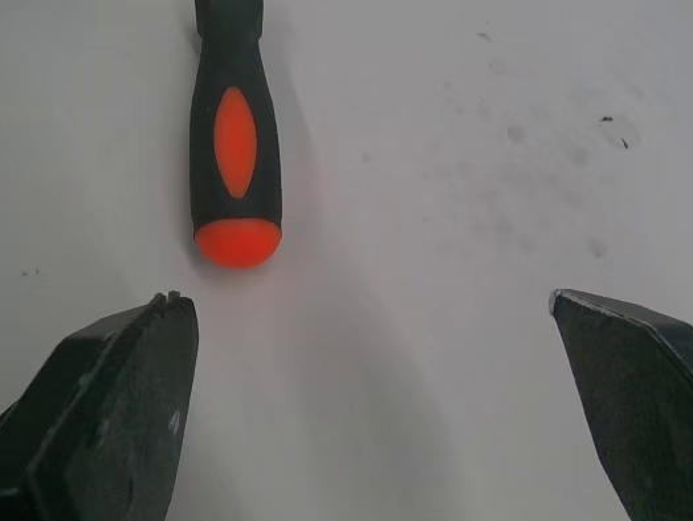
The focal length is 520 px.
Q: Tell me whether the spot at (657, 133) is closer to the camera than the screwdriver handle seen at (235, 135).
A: no
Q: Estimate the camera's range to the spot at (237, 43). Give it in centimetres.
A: 14.6 cm
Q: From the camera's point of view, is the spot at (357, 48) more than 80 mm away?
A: yes
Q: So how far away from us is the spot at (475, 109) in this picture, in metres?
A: 0.181 m
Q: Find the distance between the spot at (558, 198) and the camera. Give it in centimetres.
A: 17.7 cm
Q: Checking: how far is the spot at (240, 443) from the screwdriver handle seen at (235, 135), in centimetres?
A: 7.7 cm
